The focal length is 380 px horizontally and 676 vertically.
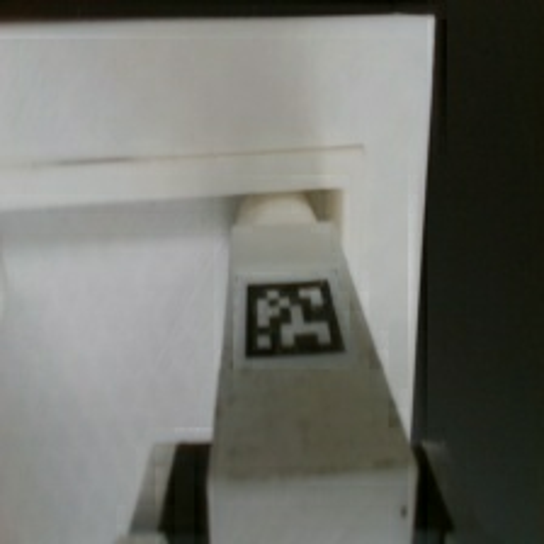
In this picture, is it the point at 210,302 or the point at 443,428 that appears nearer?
the point at 210,302

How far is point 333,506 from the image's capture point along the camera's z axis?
0.061 metres

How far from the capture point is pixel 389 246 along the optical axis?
126 mm

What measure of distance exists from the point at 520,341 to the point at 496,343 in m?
0.012

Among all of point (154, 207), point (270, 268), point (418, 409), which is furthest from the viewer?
point (418, 409)

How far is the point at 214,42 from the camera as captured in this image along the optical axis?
0.108m

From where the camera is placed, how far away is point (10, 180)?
11.0cm

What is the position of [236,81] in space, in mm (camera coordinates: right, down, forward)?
(-11, -30, 111)

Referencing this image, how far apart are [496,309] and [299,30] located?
0.117m

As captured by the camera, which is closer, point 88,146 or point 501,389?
point 88,146

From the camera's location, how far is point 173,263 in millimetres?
148

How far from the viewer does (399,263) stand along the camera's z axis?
127 millimetres

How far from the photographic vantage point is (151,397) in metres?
0.158

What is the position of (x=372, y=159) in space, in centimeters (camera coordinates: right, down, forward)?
(3.0, -1.9, 12.0)

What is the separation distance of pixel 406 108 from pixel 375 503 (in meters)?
0.078

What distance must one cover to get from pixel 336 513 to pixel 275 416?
13 mm

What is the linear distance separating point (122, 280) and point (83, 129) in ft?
0.149

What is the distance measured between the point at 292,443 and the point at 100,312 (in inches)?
4.36

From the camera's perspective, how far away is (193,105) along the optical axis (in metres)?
0.111

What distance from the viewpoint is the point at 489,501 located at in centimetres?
18.8

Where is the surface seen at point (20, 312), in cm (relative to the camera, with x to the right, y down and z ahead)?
(-9.6, 0.9, 14.5)

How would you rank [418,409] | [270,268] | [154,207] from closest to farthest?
1. [270,268]
2. [154,207]
3. [418,409]

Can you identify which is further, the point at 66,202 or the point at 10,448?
the point at 10,448
